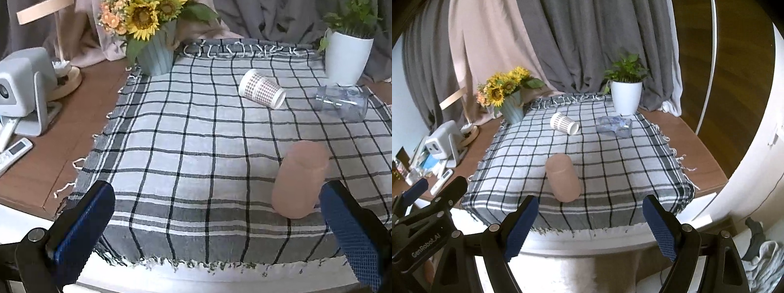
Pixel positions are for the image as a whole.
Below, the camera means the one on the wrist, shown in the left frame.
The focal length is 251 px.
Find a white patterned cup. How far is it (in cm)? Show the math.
Location: (261, 88)
Endpoints: (257, 103), (268, 78)
Size in pixels = √((268 - 257)² + (103 - 78)²) = 27 px
Actual size ≈ 6.2 cm
Distance = focal length · actual size / size in pixels = 251 · 6.2 / 27 = 57.6 cm
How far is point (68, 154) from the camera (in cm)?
45.6
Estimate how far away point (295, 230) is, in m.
0.326
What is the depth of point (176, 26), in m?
0.662
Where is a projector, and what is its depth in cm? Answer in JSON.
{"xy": [16, 83], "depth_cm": 40.2}
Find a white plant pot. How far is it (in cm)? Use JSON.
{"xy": [346, 62], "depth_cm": 61.2}
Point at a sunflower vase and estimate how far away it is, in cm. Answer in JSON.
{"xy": [155, 55], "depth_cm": 67.0}
